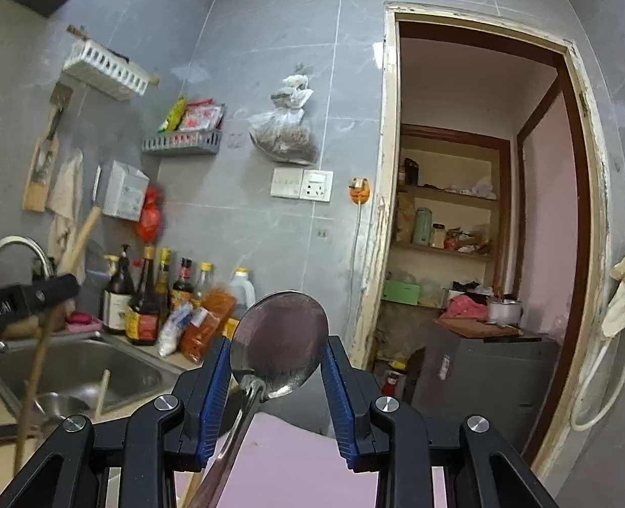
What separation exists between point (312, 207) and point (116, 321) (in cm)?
63.5

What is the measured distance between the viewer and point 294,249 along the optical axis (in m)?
0.843

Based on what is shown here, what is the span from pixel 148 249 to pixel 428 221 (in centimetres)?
178.5

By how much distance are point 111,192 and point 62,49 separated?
0.472 metres

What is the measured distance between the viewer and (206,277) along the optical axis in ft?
2.883

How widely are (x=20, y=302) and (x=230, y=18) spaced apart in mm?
1347

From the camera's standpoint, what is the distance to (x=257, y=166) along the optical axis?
890mm

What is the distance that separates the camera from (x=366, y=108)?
82.5 cm

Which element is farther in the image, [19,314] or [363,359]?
[363,359]

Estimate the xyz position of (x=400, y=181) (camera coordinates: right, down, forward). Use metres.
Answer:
(0.606, -0.490, 2.031)

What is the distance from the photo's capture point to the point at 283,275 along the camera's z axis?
845mm

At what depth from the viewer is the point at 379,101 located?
81.7cm

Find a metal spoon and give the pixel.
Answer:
(279, 340)

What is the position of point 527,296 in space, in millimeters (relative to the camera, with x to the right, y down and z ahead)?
(1233, 222, 1450)

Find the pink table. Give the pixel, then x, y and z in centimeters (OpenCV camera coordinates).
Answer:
(300, 472), at (-0.8, 30.5, 36.1)

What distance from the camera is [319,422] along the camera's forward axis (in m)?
0.789

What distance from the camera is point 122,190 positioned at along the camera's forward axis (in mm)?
772

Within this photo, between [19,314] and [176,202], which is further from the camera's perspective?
[176,202]

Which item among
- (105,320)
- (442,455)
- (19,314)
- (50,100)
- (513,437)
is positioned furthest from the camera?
(513,437)

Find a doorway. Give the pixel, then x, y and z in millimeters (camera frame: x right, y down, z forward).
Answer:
(483, 229), at (1204, -178, 1945)
